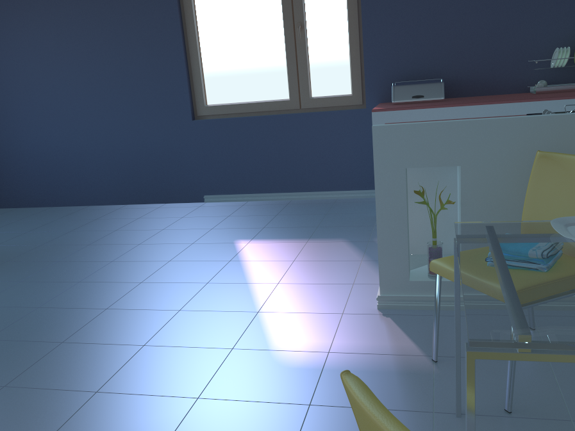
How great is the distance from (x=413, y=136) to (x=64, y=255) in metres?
2.53

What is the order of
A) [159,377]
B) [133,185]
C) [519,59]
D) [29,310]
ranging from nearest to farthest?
[159,377] → [29,310] → [519,59] → [133,185]

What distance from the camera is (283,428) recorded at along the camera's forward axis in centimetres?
171

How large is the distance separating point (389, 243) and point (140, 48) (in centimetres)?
326

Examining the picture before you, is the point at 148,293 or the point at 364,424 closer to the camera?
the point at 364,424

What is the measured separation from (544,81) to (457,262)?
2975mm

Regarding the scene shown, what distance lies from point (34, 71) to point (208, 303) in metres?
3.44

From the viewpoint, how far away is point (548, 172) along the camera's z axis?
6.36 ft

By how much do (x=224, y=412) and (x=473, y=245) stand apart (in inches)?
38.1

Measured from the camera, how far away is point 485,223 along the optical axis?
1563mm

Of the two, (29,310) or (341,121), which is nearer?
(29,310)

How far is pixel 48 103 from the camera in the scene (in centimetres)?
513

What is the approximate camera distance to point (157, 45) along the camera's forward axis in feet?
15.6

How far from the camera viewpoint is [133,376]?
210 centimetres

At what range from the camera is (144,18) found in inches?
185

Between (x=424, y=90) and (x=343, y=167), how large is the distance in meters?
0.92

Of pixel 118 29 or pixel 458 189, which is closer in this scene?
pixel 458 189

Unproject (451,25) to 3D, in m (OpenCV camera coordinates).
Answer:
(1.20, -1.39, 4.16)

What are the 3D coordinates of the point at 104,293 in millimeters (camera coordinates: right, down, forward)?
(-959, 411, 2991)

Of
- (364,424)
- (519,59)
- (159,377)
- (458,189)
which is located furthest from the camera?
(519,59)

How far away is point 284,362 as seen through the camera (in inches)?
83.0

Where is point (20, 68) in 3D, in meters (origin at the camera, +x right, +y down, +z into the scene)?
(-2.37, -1.31, 5.11)

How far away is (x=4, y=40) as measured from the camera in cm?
507
